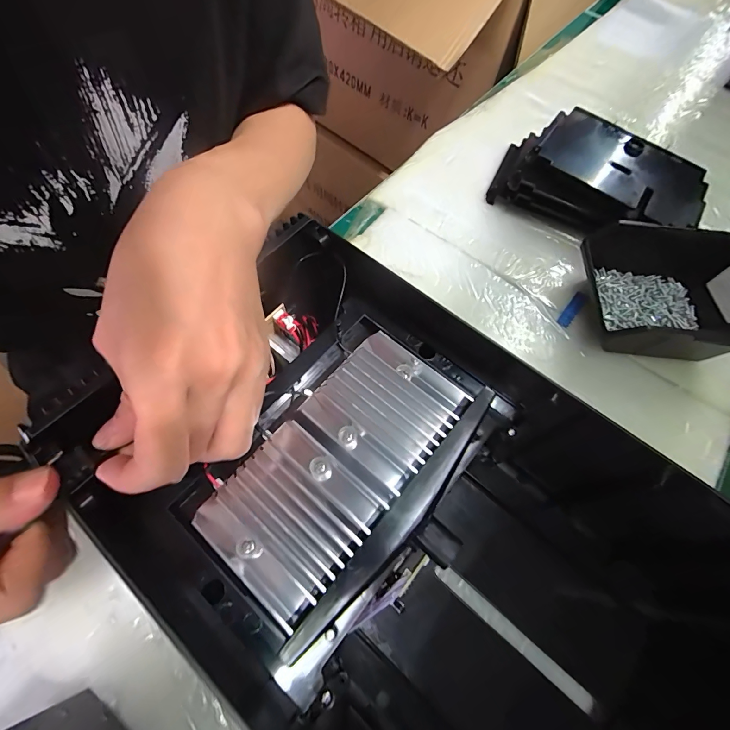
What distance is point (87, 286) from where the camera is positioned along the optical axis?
0.25 meters

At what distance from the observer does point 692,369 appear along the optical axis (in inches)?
13.41

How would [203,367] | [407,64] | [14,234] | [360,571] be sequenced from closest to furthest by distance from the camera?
[203,367], [360,571], [14,234], [407,64]

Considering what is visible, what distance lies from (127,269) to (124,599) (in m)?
0.23

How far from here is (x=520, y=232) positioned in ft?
1.40

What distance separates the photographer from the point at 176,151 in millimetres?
233

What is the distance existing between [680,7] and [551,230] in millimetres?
771

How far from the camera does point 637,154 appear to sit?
419 mm

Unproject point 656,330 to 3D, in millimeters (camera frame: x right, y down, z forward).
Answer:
(232, -28, 294)

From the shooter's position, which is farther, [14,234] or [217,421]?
[14,234]

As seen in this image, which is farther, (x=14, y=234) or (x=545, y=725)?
(x=545, y=725)

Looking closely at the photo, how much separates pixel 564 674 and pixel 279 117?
432mm

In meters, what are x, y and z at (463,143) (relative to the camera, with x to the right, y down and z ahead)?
(0.130, -0.292, 0.488)

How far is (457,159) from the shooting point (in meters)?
0.47

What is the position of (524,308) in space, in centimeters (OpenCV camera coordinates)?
(16.0, -5.7, 37.1)

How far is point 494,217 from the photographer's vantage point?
1.408ft

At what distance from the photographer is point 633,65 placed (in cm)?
60.5

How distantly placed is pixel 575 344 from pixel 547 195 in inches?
6.41

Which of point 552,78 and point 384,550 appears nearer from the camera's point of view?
point 384,550

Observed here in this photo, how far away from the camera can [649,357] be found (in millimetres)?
342

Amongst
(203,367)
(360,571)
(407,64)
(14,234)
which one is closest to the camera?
(203,367)

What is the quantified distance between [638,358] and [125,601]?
1.509 ft

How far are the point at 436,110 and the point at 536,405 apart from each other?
74.1 centimetres
